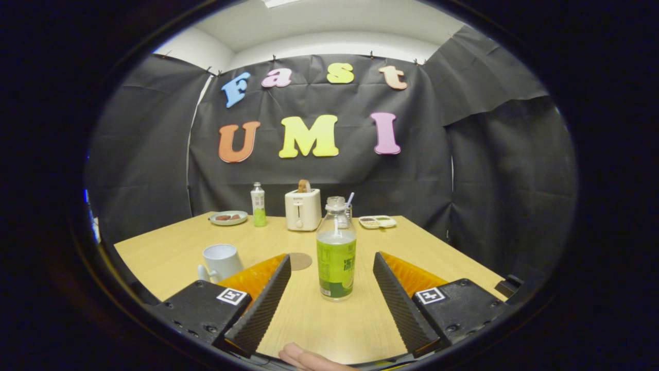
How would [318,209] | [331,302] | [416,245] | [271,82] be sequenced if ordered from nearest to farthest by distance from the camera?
[331,302] → [416,245] → [318,209] → [271,82]

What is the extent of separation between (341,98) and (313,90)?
20.2 centimetres

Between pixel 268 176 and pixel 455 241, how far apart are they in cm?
126.9

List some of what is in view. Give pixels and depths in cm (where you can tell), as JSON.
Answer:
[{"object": "wooden table", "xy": [437, 252], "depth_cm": 36.2}, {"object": "white cup", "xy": [221, 261], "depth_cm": 21.4}, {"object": "clear bottle", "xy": [336, 250]}, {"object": "divided dish", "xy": [377, 221], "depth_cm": 69.4}, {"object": "white toaster", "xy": [303, 208], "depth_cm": 62.8}, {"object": "round brown coaster", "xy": [300, 261], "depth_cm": 37.8}]

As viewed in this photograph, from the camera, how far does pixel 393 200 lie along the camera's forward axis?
928mm

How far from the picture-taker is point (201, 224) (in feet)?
1.94

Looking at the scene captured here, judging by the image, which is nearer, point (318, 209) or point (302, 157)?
point (318, 209)

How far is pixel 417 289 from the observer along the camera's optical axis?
0.251 ft

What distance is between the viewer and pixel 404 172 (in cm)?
92.1

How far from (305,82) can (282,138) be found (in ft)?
1.68

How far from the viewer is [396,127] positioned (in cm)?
90.7

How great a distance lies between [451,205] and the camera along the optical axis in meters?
0.88

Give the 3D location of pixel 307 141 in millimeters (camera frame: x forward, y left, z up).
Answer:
(924, 154, 318)

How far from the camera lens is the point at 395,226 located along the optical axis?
0.65 metres

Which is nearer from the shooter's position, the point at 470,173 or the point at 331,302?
the point at 331,302

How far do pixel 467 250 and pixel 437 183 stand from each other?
535mm

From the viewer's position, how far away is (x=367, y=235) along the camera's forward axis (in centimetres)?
56.9

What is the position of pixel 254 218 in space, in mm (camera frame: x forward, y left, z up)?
(663, 351, -148)
